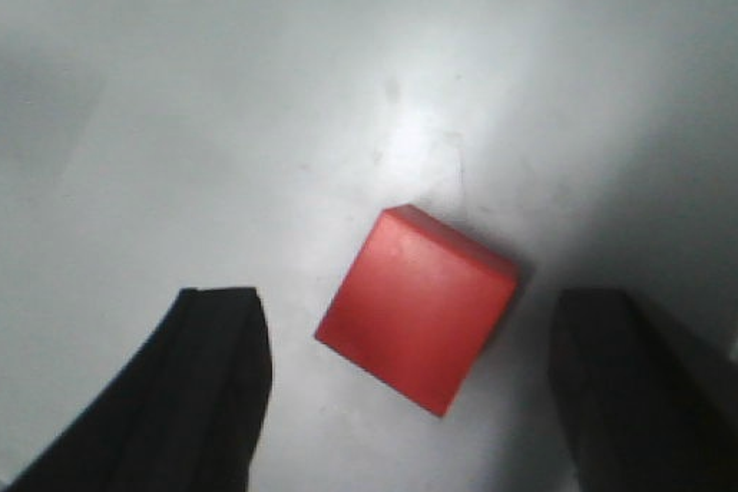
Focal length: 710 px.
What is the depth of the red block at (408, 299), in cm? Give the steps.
Physical size ≈ 3.5 cm
Edges: (351, 266), (484, 344)
Size in pixels = sqrt((484 - 351)^2 + (344 - 266)^2) = 154 px
Depth = focal length * physical size / size in pixels = 710 * 3.5 / 154 = 16.1 cm
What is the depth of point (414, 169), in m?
0.196
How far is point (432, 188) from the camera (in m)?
0.195
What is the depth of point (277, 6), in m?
0.204
